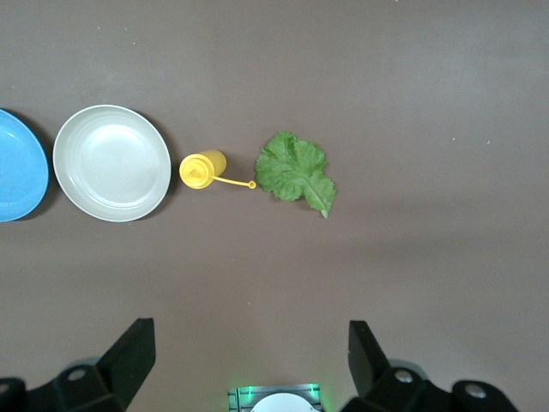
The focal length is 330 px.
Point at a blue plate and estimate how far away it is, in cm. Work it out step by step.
Pixel: (23, 163)
Edge pixels: (24, 124), (24, 215)
Size in pixels = 215 − 124 = 91 px
Actual size ≈ 15.4 cm
Depth = focal length × actual size ÷ size in pixels = 330 × 15.4 ÷ 91 = 55.8 cm
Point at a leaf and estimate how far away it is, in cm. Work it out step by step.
Pixel: (290, 163)
Edge pixels: (259, 155), (334, 185)
Size in pixels = √((334 − 259)² + (185 − 155)²) = 81 px
Actual size ≈ 14.2 cm
Depth = focal length × actual size ÷ size in pixels = 330 × 14.2 ÷ 81 = 57.9 cm
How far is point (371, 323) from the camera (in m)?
0.671
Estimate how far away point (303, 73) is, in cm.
55.5
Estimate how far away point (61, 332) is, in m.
0.660
